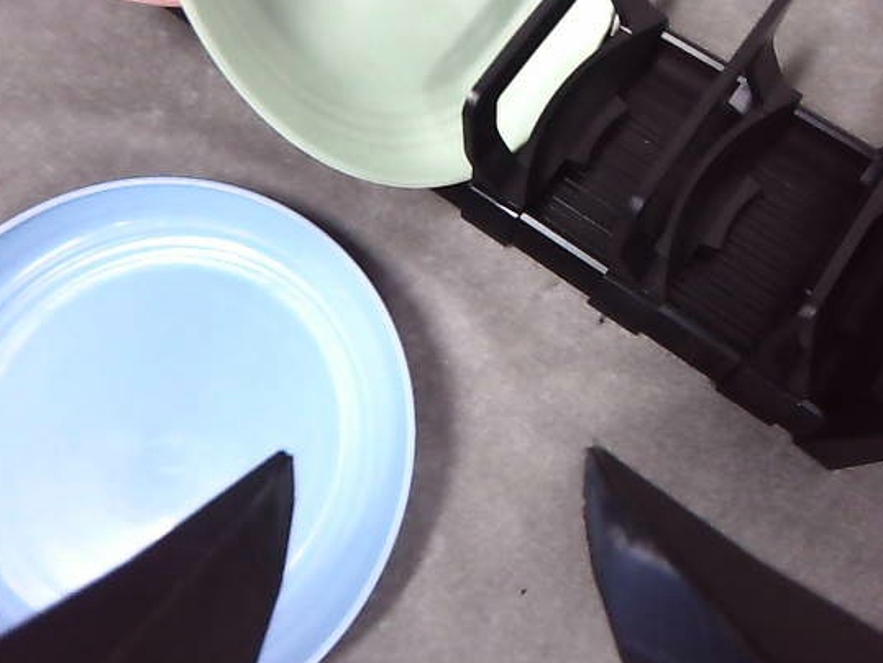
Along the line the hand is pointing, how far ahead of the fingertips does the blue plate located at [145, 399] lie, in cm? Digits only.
14.6
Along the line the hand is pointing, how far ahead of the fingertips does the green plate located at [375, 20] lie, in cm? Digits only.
18.8
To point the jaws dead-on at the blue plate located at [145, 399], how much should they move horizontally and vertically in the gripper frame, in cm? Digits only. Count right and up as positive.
(-11.1, -6.7)
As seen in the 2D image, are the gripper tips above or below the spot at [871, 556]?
above
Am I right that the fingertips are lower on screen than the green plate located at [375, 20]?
yes
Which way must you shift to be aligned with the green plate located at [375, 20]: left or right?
left
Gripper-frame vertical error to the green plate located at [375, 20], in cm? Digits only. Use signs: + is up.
+6.8
